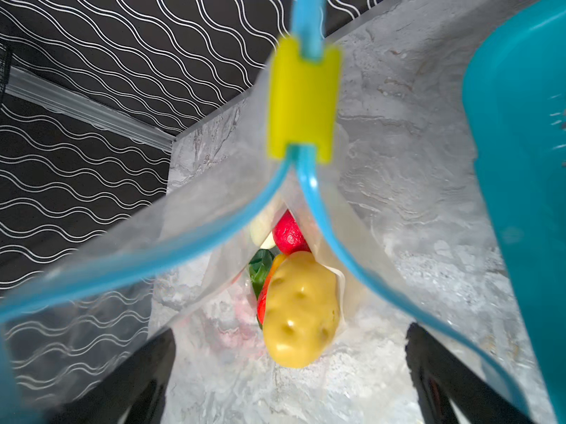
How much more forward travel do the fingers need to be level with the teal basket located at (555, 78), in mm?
78 millimeters
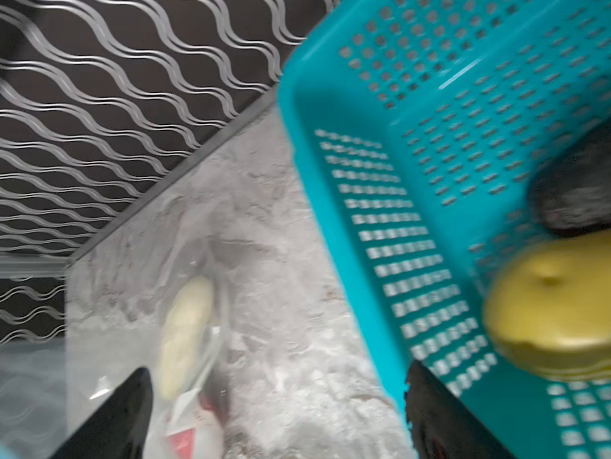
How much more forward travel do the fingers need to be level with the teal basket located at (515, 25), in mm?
191 millimeters
